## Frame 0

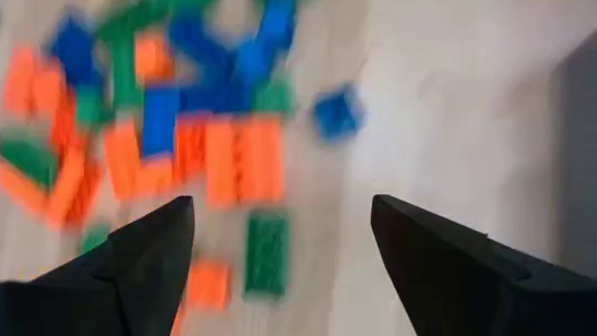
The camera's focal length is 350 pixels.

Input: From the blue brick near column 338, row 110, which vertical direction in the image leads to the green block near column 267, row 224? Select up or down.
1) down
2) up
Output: 1
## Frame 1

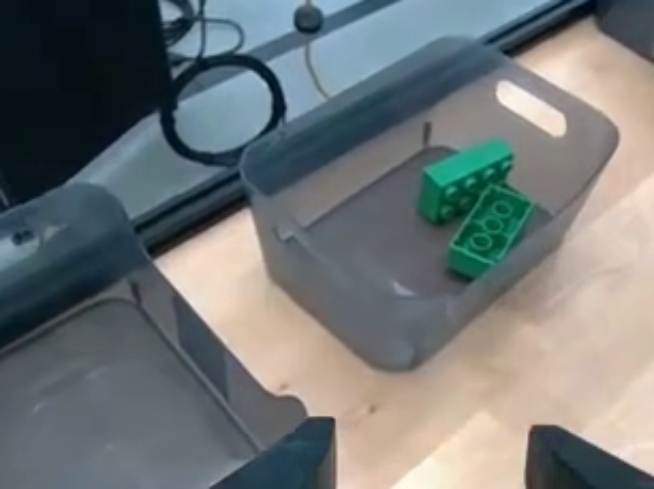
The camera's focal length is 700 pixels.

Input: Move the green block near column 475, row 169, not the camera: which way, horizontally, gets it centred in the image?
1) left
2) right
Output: 1
